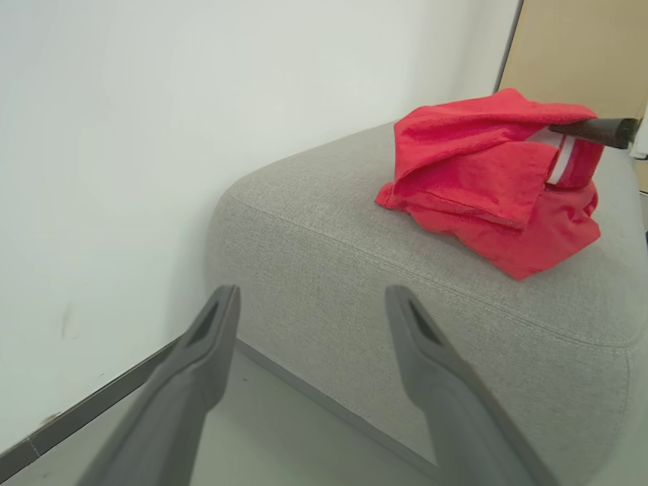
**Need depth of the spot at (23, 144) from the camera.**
14.4in

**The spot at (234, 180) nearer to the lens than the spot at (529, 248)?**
No

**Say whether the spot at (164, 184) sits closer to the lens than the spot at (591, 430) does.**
No

